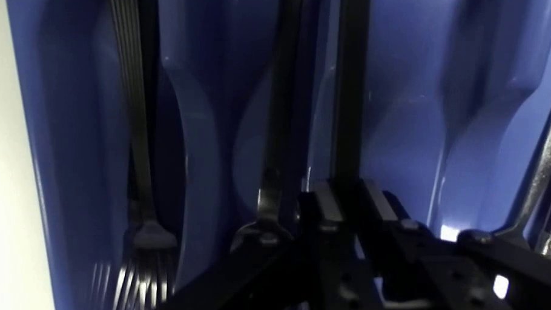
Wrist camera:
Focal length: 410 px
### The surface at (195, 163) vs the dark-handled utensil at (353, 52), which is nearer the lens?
The dark-handled utensil at (353, 52)

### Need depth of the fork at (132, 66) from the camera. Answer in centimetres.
About 21.0 centimetres

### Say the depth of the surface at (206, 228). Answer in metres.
About 0.234 metres

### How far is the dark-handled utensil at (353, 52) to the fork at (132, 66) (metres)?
About 0.115 metres

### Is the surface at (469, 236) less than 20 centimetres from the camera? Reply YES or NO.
YES

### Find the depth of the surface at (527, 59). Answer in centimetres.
About 16.2 centimetres

